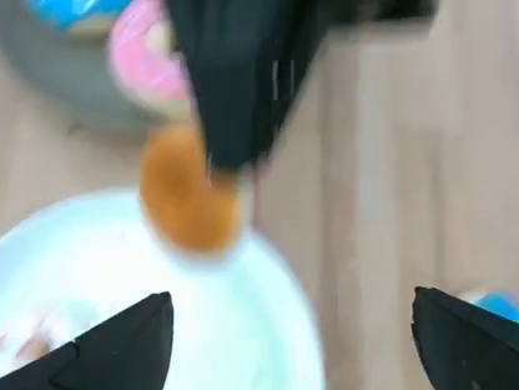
For the jaws to reach the white-and-pink sprinkled donut, they need to travel 6.9 centimetres to the left, 6.3 centimetres up and 14.4 centimetres forward.
